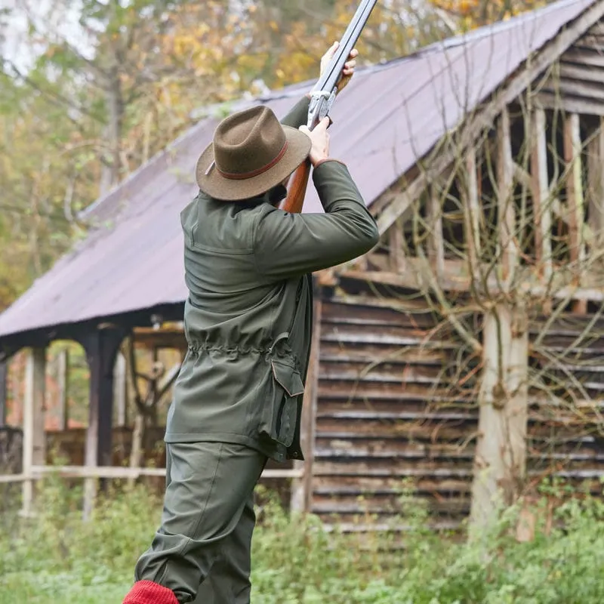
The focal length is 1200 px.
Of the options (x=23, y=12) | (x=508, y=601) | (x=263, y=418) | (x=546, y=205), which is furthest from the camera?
(x=23, y=12)

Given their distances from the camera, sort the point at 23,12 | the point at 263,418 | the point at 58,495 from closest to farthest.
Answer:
1. the point at 263,418
2. the point at 58,495
3. the point at 23,12

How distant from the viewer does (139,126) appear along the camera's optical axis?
2064cm

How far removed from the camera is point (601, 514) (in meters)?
8.41

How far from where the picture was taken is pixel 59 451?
675 inches

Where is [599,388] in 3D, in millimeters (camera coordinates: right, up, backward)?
(2974, -863, -11977)

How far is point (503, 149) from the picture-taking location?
1101 centimetres

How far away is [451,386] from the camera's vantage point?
11.1 m

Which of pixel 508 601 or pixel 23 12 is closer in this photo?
pixel 508 601

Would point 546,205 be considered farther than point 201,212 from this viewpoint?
Yes

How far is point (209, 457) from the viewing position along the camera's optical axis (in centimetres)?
457

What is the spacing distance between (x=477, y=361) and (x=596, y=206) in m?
2.17

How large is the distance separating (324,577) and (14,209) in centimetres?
1585

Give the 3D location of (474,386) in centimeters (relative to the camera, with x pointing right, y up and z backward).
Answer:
(164, -81, -1138)

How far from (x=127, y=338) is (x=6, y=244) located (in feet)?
42.9

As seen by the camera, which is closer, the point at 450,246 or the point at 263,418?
the point at 263,418

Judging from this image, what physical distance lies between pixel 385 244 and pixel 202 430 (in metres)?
6.91

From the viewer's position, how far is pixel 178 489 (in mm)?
4547

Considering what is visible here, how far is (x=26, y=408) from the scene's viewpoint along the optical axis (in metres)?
15.3

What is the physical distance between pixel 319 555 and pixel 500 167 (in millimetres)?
4206

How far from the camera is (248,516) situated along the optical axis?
484 centimetres

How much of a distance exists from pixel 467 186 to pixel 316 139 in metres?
5.11

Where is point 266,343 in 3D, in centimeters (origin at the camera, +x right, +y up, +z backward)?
(-14, -16, -469)
